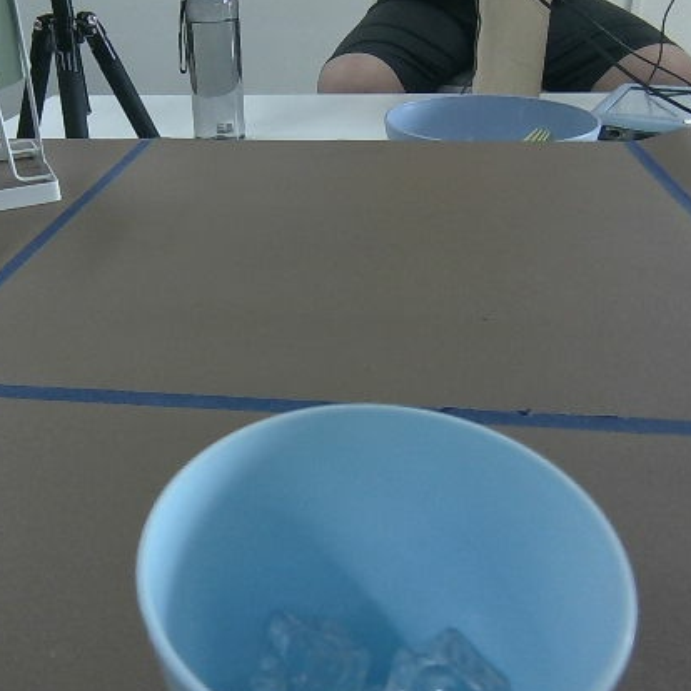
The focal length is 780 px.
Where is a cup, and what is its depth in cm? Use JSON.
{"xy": [401, 524], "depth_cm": 16.7}
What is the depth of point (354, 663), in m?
0.182
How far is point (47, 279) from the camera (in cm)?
43.1
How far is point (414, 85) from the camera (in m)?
1.387
